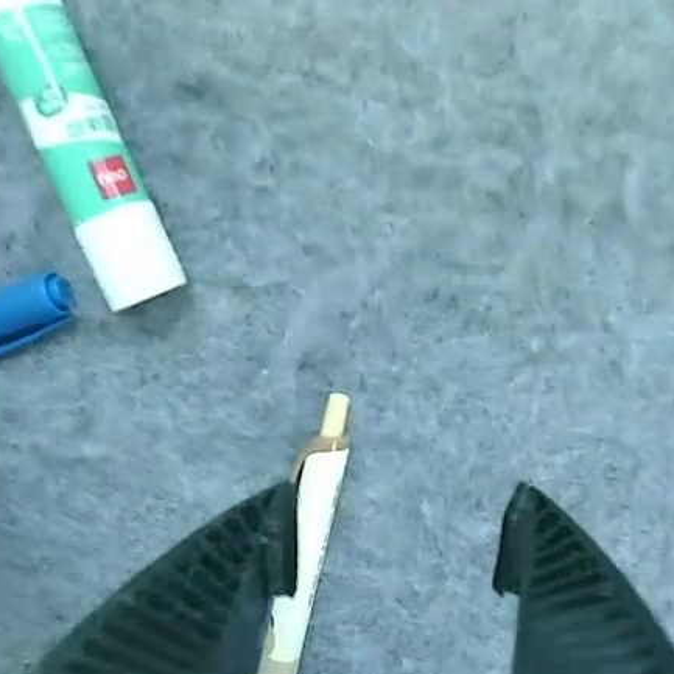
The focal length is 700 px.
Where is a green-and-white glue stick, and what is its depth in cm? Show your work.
Location: (47, 77)
Edges: (42, 157), (116, 124)
Size in the image = √((116 − 42)² + (157 − 124)²) = 81 px
True size ≈ 1.9 cm
Distance from the camera = focal length × true size ÷ size in the image = 700 × 1.9 ÷ 81 = 16.4 cm
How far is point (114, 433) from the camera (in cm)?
19.8
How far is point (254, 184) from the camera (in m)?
0.18
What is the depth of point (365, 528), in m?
0.20
